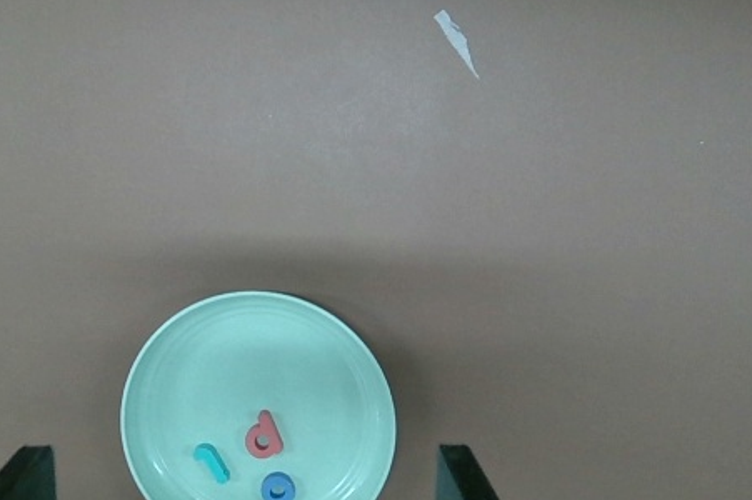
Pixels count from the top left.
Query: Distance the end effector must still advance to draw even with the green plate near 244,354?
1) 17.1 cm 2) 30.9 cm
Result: 2)
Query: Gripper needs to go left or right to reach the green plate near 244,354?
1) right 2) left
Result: 2)
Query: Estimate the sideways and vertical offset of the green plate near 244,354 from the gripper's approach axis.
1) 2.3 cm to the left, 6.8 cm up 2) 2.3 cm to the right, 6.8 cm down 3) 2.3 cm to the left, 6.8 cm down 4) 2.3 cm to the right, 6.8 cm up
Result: 3)
